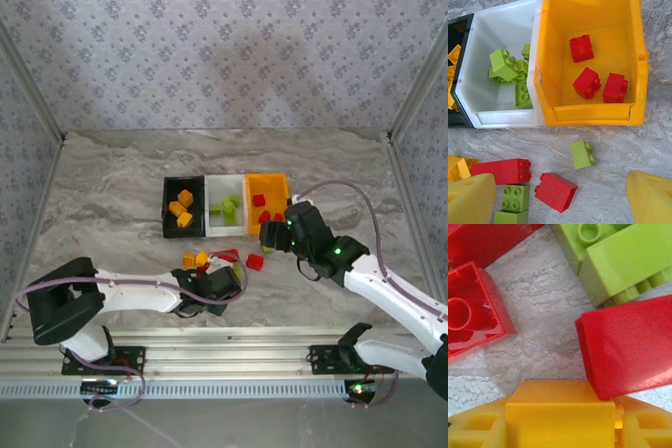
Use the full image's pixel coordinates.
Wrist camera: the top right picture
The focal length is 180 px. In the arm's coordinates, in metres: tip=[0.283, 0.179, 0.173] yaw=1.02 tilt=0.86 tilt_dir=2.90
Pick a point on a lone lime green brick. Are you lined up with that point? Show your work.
Lone lime green brick: at (581, 154)
Where the gripper would land, going straight down: (602, 180)
Offset right in the image ~ -0.016 m
Offset up in the image ~ 0.030 m
Image right, in the arm's axes = (cos(yaw), sin(yaw)) = (cos(1.02), sin(1.02)) = (0.523, 0.852)
Image up, in the arm's axes = (-sin(yaw), cos(yaw)) = (-0.852, 0.523)
Move = offset right * image right + offset up * image up = -0.016 * (0.523, 0.852) + 0.030 * (-0.852, 0.523) = (-0.034, 0.002) m
Goal = tip + move = (0.283, 0.179) + (-0.034, 0.002) = (0.249, 0.181) m
Distance to move = sqrt((-0.034)**2 + 0.002**2) = 0.034 m
Lined up (within 0.02 m)? 0.034 >= 0.02, so no
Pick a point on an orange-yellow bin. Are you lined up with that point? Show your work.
Orange-yellow bin: at (591, 114)
Where the gripper would land, going straight down: (602, 180)
Offset right in the image ~ 0.001 m
Offset up in the image ~ 0.075 m
Image right, in the arm's axes = (cos(yaw), sin(yaw)) = (cos(1.02), sin(1.02)) = (0.523, 0.852)
Image up, in the arm's axes = (-sin(yaw), cos(yaw)) = (-0.852, 0.523)
Move = offset right * image right + offset up * image up = 0.001 * (0.523, 0.852) + 0.075 * (-0.852, 0.523) = (-0.063, 0.040) m
Goal = tip + move = (0.283, 0.179) + (-0.063, 0.040) = (0.220, 0.219) m
Distance to move = sqrt((-0.063)**2 + 0.040**2) = 0.075 m
Lined up (within 0.02 m)? 0.075 >= 0.02, so no
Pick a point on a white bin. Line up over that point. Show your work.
White bin: at (504, 119)
Where the gripper would land, going straight down: (602, 180)
Offset right in the image ~ -0.122 m
Offset up in the image ~ 0.084 m
Image right, in the arm's axes = (cos(yaw), sin(yaw)) = (cos(1.02), sin(1.02)) = (0.523, 0.852)
Image up, in the arm's axes = (-sin(yaw), cos(yaw)) = (-0.852, 0.523)
Move = offset right * image right + offset up * image up = -0.122 * (0.523, 0.852) + 0.084 * (-0.852, 0.523) = (-0.135, -0.060) m
Goal = tip + move = (0.283, 0.179) + (-0.135, -0.060) = (0.148, 0.119) m
Distance to move = sqrt((-0.135)**2 + (-0.060)**2) = 0.148 m
Lined up to begin with (within 0.02 m)? 0.148 >= 0.02, so no
